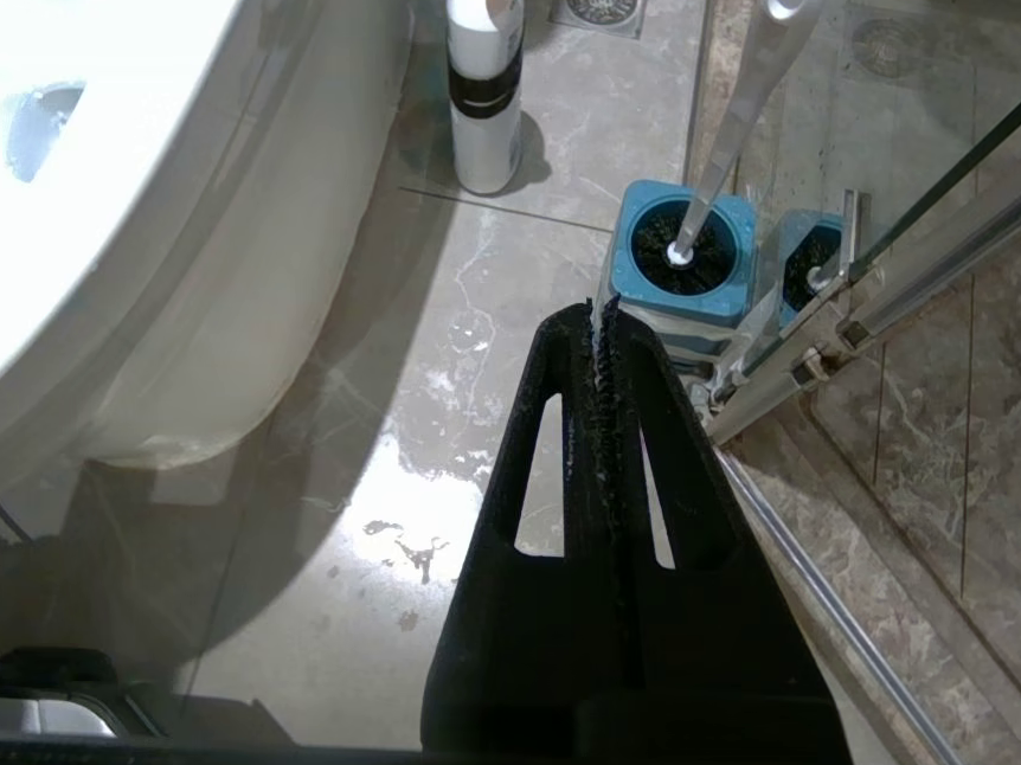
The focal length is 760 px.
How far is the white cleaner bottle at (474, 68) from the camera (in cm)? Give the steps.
Real size: about 5.9 cm
Edges: (448, 68), (522, 68)
Size in pixels = 522 - 448 = 74 px
Distance = focal length * real size / size in pixels = 760 * 5.9 / 74 = 60.6 cm
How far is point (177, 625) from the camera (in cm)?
63.9
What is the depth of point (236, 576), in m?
0.65
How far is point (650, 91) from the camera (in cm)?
80.8
